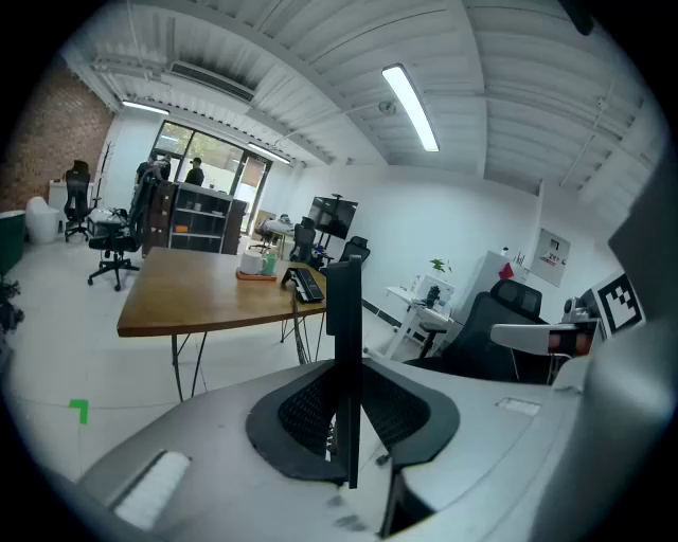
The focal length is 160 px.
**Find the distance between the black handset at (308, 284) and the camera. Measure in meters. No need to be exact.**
About 0.68 m.

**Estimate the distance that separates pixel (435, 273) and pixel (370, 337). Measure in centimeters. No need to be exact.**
Looks like 123 cm.

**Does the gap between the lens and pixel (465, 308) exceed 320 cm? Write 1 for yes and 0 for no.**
0

